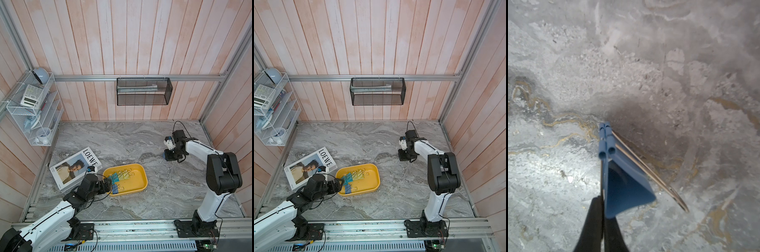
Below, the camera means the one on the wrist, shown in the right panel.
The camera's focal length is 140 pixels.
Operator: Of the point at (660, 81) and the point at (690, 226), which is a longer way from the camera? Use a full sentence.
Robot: Between the point at (660, 81) and the point at (690, 226), the more distant from the lens is the point at (690, 226).
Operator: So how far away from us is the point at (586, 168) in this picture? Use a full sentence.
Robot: In camera coordinates, the point at (586, 168) has a depth of 12 cm.
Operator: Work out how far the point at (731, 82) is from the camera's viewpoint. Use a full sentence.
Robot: In camera coordinates, the point at (731, 82) has a depth of 11 cm.
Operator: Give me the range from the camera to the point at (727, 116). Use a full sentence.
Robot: In camera coordinates, the point at (727, 116) has a depth of 12 cm.
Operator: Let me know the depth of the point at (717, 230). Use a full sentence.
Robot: The z-distance from the camera to the point at (717, 230) is 13 cm.
